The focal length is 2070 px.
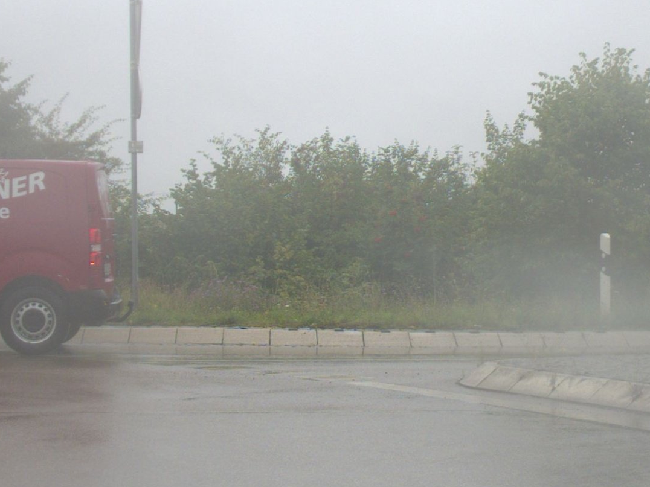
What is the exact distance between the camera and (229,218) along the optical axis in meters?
31.2

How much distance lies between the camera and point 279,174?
3815cm

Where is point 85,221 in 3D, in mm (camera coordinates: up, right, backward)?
(213, -2316, -20096)

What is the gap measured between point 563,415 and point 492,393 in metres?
0.60

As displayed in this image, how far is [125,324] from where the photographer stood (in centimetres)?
2022

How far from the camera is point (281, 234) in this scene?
3130 centimetres

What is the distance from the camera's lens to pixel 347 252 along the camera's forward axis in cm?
3645

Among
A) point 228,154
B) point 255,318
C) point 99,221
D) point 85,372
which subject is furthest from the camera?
point 228,154

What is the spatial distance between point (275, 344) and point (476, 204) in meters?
16.9

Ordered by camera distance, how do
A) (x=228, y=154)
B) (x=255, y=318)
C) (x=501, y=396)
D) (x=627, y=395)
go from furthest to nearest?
(x=228, y=154) > (x=255, y=318) > (x=501, y=396) > (x=627, y=395)

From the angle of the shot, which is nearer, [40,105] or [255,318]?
[255,318]

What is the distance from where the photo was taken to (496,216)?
3204 centimetres

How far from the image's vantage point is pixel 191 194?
103 ft

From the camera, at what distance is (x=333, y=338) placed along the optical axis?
2255 cm

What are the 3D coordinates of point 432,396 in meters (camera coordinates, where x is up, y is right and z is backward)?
(-1.16, 0.83, -15.83)

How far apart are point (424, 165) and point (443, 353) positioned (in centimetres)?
1838

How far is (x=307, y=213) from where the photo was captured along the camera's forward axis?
122 feet

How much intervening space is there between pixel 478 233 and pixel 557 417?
23.0 metres

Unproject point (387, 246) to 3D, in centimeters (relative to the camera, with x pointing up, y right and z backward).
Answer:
(-5, 106, -3506)

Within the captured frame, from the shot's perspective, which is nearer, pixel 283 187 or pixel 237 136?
pixel 283 187

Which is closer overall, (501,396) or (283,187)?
(501,396)

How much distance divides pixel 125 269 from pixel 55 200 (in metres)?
0.95

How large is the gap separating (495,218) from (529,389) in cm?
1591
